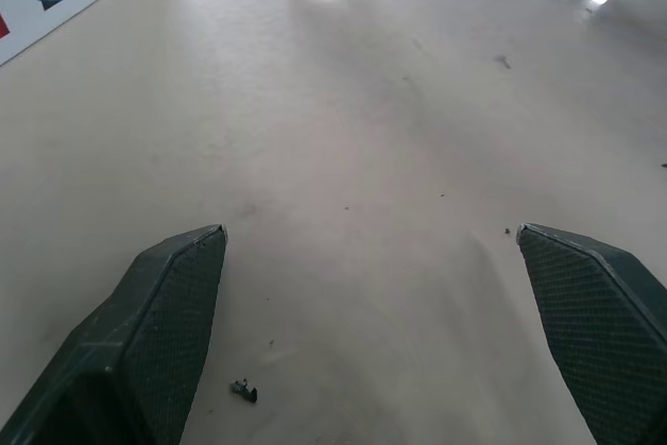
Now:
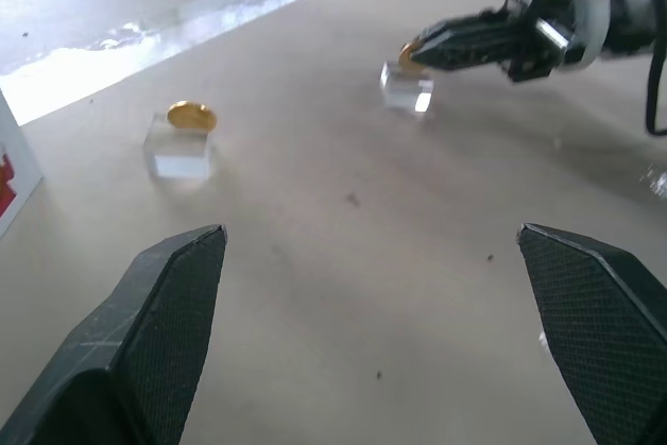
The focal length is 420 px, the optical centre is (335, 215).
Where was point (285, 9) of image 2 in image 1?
out of view
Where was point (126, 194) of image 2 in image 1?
out of view
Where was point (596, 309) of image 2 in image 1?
on the gripper
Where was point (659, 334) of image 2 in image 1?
on the gripper
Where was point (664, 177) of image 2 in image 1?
out of view
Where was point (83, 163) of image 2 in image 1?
out of view
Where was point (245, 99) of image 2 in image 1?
out of view
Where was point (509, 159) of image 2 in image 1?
out of view
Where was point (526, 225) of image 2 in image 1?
on the gripper
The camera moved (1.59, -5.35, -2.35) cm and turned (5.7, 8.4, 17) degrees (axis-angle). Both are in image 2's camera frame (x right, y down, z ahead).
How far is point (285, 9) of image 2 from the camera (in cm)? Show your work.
Match in image 1: out of view, so can't triangulate
Estimated depth ≈ 36.2 cm
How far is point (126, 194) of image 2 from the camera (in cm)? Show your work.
Match in image 1: out of view, so can't triangulate
Estimated depth ≈ 20.2 cm
